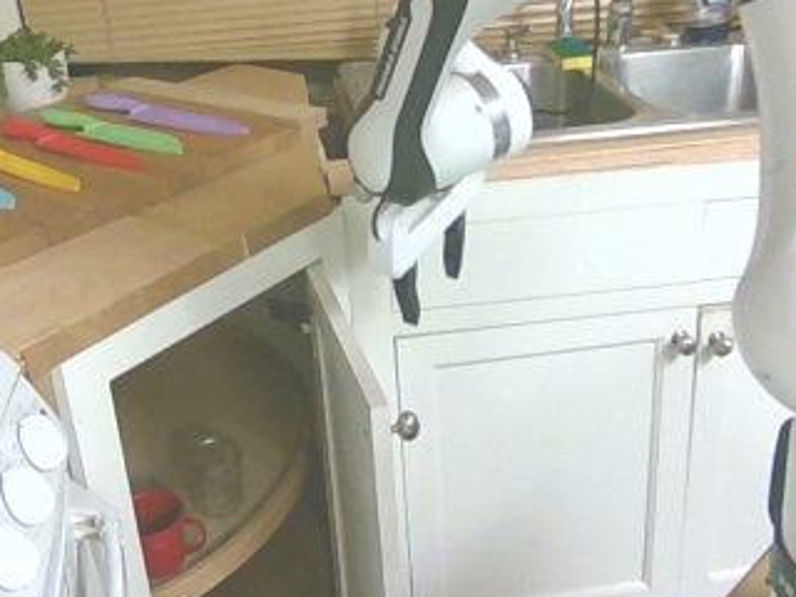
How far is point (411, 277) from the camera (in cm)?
106.2
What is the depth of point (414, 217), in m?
1.023
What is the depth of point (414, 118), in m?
0.817
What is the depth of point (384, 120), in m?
0.843
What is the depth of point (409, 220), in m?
1.015
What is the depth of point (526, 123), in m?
0.902
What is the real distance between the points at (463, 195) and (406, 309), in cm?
14.4
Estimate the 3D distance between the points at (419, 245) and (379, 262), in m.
0.055
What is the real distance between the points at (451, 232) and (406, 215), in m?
0.143
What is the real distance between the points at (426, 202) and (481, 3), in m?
0.330
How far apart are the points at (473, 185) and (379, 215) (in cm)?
17.3
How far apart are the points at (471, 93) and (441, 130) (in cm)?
5.3
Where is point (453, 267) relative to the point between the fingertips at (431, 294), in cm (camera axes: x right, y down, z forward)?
2.8, -3.1, 1.5
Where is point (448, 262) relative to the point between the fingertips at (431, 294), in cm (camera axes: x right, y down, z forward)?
2.2, -3.7, 1.6
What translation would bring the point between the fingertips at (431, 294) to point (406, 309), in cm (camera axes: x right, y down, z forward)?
-3.1, 1.3, -3.6
